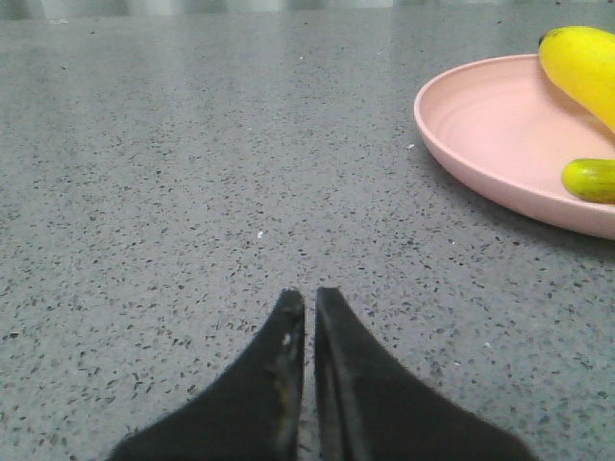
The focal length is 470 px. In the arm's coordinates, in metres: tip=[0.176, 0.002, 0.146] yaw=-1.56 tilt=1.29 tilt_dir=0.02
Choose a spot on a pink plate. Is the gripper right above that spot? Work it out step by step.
Pink plate: at (496, 124)
Spot straight below the gripper: (304, 433)
Gap right in the picture ≈ 0.118 m
Gap up in the picture ≈ 0.195 m
Picture right, in the arm's axes = (cos(yaw), sin(yaw)) = (cos(-1.56), sin(-1.56)) = (0.011, -1.000)
Picture up, in the arm's axes = (-sin(yaw), cos(yaw)) = (1.000, 0.011)
Move = gap right × picture right + gap up × picture up = 0.118 × (0.011, -1.000) + 0.195 × (1.000, 0.011) = (0.196, -0.116) m
Target = tip + move = (0.176, 0.002) + (0.196, -0.116) = (0.372, -0.114) m
Distance to move = √(0.196² + (-0.116)²) = 0.228 m
Lined up (within 0.02 m)? 0.228 ≥ 0.02, so no
